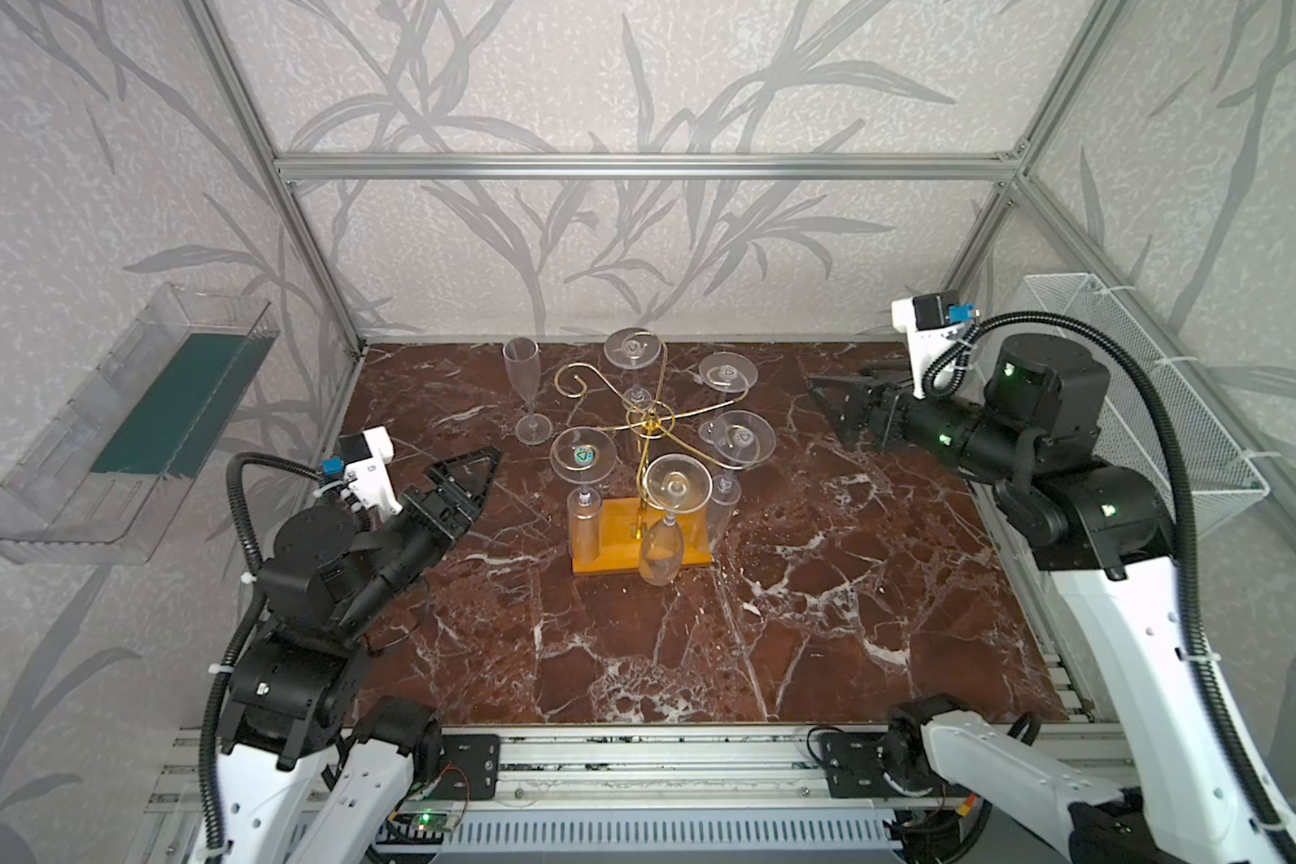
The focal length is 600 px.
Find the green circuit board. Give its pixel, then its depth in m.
(425, 820), 0.715 m
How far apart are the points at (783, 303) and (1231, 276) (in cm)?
65.6
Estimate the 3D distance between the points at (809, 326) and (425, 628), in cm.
93.5
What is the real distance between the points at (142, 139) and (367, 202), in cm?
34.0
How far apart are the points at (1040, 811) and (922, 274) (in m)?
0.923
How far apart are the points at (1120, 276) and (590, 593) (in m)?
0.855
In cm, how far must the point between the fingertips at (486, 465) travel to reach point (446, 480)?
9.3
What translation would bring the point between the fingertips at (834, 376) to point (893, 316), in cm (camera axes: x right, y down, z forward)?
2.2, -5.3, -8.8
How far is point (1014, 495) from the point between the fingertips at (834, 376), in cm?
22.3
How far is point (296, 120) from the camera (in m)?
0.924
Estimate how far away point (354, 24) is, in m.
0.827
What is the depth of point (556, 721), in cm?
79.0
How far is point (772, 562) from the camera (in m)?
0.936
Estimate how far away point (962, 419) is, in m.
0.511
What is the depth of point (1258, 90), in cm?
64.0
